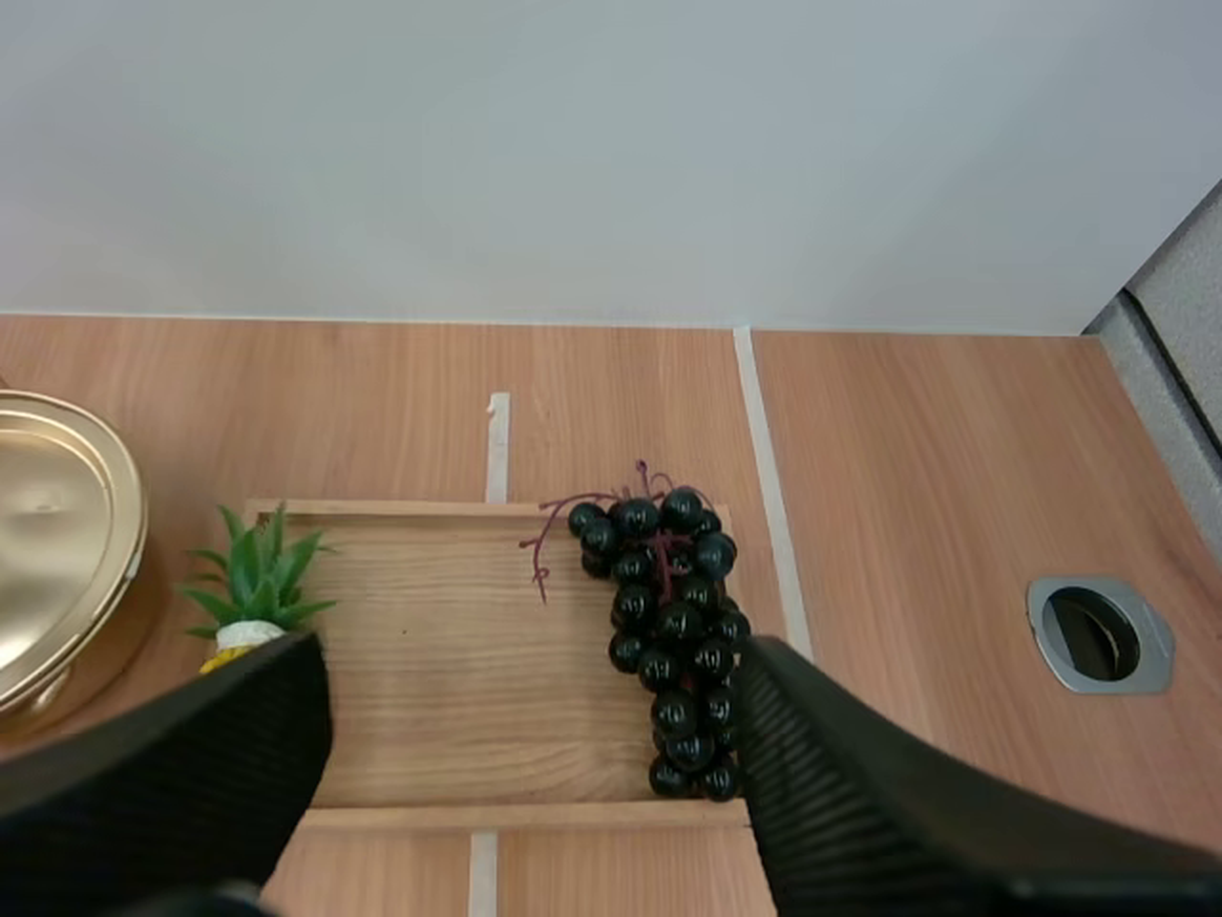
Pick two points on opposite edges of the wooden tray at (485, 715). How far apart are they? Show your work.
Physical span ≈ 15.8 cm
Opposite edges: (513, 504), (520, 825)
Apparent span = √((520 − 513)² + (825 − 504)²) = 321 px
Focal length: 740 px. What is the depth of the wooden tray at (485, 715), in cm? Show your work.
Distance from the camera = focal length × physical span / apparent span = 740 × 15.8 / 321 = 36.4 cm
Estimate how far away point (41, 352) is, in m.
0.458
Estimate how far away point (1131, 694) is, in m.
0.400
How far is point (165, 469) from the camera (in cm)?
42.3
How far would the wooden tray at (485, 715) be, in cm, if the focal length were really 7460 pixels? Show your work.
Distance from the camera = focal length × physical span / apparent span = 7460 × 15.8 / 321 = 367.2 cm
